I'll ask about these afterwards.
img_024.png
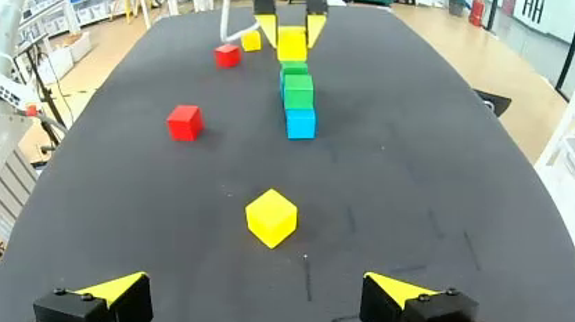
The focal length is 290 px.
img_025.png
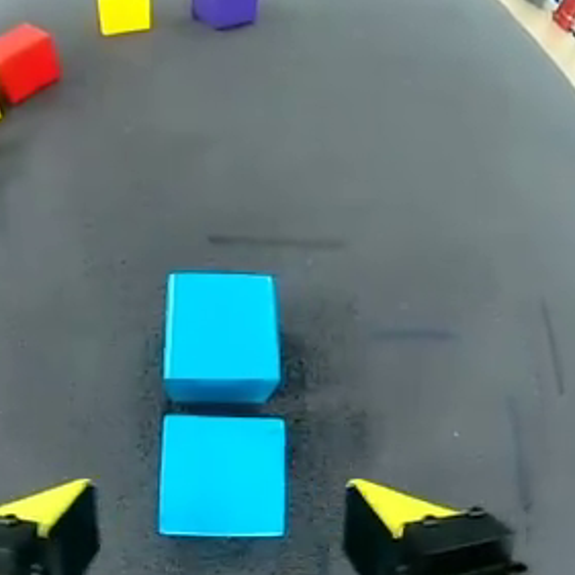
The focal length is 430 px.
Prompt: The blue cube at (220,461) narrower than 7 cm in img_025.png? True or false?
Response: True

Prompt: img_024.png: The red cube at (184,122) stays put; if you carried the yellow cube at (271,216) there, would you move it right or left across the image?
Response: Left

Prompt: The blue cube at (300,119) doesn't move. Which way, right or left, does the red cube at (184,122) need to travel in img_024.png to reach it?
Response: Right

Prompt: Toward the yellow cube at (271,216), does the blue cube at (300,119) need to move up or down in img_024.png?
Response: Down

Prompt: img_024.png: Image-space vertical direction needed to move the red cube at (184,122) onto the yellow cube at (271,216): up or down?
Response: Down

